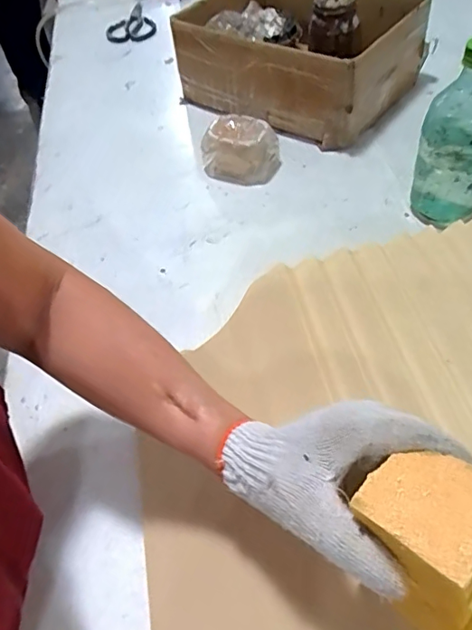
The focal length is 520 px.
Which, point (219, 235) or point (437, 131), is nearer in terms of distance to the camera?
point (437, 131)

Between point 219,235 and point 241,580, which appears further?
point 219,235

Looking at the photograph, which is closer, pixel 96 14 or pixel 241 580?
pixel 241 580

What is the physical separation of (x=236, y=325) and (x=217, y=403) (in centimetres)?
10.9

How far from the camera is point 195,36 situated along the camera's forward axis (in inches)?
30.30

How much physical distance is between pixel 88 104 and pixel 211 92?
0.818 ft

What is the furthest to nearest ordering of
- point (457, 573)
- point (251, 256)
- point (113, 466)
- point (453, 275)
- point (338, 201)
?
point (338, 201) > point (251, 256) > point (113, 466) > point (453, 275) > point (457, 573)

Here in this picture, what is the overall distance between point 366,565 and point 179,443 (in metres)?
0.143

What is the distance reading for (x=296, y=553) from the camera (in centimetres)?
32.6

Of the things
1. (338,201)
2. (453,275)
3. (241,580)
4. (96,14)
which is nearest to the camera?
(241,580)

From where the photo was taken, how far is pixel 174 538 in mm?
397

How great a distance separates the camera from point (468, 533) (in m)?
0.208

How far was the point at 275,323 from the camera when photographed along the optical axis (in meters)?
0.422

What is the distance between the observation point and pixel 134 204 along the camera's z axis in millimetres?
715

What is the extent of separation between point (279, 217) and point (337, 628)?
1.532ft

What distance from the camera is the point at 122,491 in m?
0.448

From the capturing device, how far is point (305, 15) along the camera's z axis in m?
0.861

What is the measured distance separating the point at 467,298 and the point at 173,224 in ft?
1.233

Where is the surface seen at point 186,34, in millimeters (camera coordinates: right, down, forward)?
(-74, -424, 778)

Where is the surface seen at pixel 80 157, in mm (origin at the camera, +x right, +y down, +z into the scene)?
(-246, -248, 818)

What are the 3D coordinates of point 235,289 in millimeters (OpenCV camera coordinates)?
(0, -29, 579)

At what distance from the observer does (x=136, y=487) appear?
1.467 ft

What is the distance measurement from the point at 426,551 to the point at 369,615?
0.338 feet
